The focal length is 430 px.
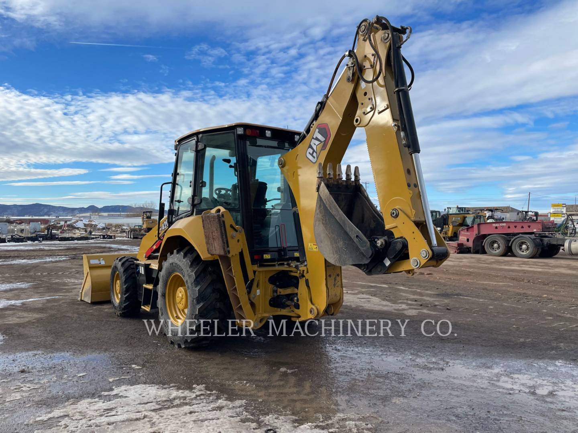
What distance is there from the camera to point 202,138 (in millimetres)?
5500

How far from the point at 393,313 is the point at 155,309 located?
13.6 ft

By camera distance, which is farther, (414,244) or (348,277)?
(348,277)

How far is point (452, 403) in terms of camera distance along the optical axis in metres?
3.69

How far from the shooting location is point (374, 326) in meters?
6.46

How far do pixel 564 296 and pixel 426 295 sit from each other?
2.89m

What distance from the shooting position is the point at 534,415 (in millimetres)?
3475

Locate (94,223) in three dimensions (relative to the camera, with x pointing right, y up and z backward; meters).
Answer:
(-25.85, -0.88, -57.59)

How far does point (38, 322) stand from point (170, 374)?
3.49 metres

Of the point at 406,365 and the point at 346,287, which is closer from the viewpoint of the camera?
the point at 406,365

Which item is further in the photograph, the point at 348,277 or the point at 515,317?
the point at 348,277

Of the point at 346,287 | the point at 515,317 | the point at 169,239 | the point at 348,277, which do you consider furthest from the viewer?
the point at 348,277

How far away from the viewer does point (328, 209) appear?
418cm

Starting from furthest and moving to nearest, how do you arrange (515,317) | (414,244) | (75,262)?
1. (75,262)
2. (515,317)
3. (414,244)

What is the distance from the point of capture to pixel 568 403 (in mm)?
3719

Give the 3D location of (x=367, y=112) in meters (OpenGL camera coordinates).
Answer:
(0.73, 0.98, -4.06)

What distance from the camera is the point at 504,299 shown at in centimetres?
882

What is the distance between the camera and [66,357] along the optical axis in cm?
497

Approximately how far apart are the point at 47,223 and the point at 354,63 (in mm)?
67713

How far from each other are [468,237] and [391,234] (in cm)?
1717

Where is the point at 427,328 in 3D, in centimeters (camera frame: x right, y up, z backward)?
(203, -164, -638)

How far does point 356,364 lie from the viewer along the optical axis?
4723 millimetres

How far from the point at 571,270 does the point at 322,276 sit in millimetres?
13021
